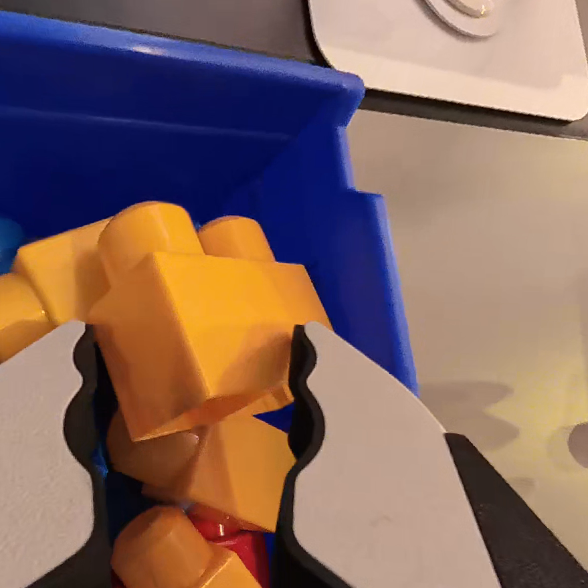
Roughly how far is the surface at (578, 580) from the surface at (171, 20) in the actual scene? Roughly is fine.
Between the surface at (578, 580) and the surface at (171, 20), the distance is 0.27 m.
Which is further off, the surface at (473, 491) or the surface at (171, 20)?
Of the two, the surface at (473, 491) and the surface at (171, 20), the farther is the surface at (171, 20).
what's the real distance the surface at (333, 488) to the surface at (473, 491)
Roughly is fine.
Measured point to point, the surface at (333, 488) and the surface at (473, 491) are 0.02 m apart.
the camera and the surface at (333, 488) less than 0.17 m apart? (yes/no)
yes
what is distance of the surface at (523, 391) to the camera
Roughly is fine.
The depth of the surface at (523, 391) is 0.33 m.
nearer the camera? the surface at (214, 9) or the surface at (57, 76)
Looking at the surface at (214, 9) and the surface at (57, 76), the camera sits closer to the surface at (57, 76).
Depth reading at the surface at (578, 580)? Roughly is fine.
Along the camera's viewing axis, the surface at (578, 580) is 0.07 m out.
